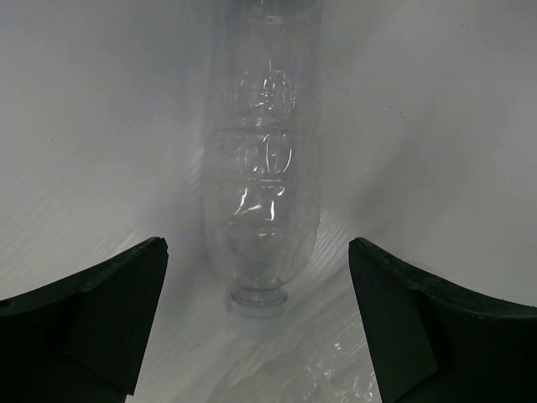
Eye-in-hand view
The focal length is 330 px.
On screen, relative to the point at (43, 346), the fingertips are higher.
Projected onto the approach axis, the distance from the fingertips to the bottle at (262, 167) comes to 7 cm.
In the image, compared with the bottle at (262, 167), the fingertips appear lower.
